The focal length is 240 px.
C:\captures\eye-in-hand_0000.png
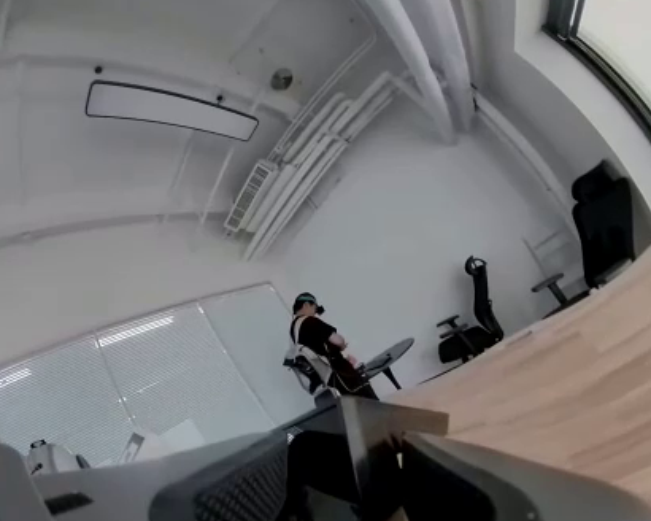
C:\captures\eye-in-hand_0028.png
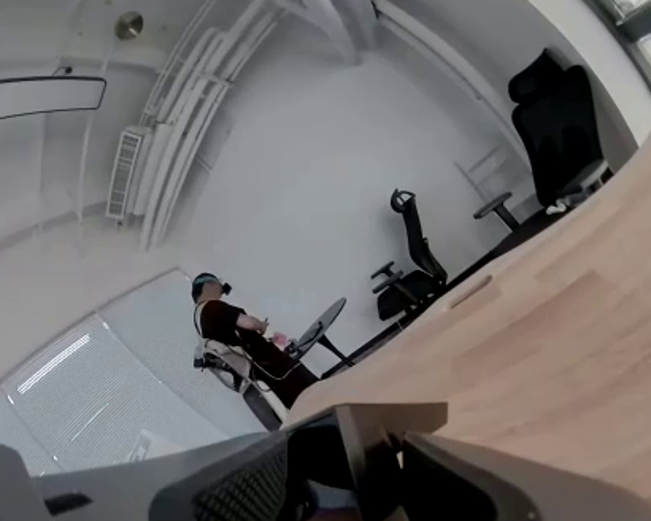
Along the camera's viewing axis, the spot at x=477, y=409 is 21 cm out.
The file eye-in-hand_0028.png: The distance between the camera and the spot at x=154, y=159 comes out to 194 cm.
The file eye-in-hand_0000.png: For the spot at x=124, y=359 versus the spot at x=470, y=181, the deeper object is the spot at x=470, y=181.
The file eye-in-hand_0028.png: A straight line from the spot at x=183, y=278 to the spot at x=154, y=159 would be 129 cm long.
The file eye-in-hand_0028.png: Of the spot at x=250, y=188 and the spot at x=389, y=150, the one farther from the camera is the spot at x=250, y=188.
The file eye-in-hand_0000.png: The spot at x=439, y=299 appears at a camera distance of 227 cm.
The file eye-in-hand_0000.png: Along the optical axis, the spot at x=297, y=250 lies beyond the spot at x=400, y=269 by 77 cm.
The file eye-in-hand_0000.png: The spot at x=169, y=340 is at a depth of 201 cm.
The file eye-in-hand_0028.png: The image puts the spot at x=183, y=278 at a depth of 257 cm.
